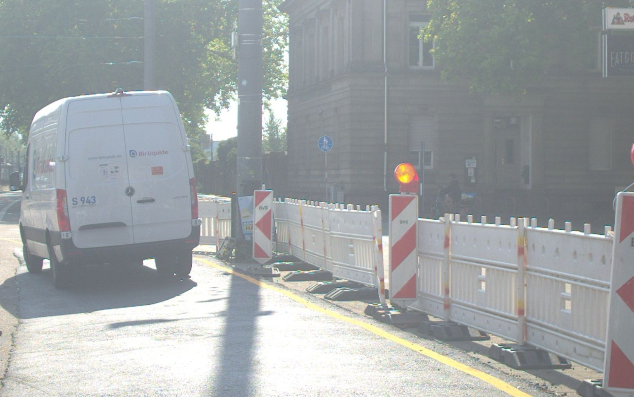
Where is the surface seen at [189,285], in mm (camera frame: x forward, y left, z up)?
(19091, 1727, -1169)

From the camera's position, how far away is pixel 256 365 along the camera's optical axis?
34.6ft

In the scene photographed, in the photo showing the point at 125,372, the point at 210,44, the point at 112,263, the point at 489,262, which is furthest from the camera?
the point at 210,44

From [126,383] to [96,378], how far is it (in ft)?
1.54

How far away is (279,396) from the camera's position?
30.0ft

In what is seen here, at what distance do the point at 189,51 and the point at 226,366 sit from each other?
58734mm

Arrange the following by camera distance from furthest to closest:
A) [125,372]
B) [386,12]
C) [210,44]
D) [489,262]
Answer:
[210,44]
[386,12]
[489,262]
[125,372]

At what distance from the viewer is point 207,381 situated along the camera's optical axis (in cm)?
985

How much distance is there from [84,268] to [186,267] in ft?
4.83

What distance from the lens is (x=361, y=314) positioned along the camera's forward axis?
47.1 ft

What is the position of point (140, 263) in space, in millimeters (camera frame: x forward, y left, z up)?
(19864, 2478, -900)

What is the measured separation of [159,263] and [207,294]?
290 centimetres

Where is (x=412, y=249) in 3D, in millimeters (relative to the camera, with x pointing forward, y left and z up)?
(14023, -941, -499)

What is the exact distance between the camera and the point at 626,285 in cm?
749

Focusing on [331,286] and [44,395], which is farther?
[331,286]

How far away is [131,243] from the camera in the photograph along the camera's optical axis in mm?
18804

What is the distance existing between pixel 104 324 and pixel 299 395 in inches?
230

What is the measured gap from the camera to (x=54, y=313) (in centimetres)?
1643

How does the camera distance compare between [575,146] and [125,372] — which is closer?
[125,372]

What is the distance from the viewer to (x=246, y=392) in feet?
30.2

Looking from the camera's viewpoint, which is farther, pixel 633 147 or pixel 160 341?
pixel 633 147

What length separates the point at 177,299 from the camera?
16.8 meters

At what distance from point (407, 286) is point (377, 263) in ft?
12.0
